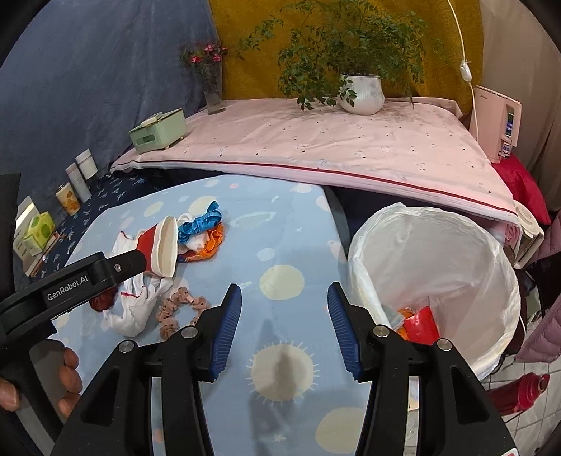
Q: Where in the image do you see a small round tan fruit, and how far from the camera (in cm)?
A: I can't answer that: there isn't a small round tan fruit in the photo.
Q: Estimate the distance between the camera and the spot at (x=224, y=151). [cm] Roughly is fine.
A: The depth is 50 cm.
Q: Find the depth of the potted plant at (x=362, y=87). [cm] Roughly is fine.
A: Its depth is about 56 cm.
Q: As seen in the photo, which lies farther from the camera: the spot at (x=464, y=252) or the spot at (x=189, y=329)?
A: The spot at (x=464, y=252), by depth.
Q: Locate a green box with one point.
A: (x=158, y=132)
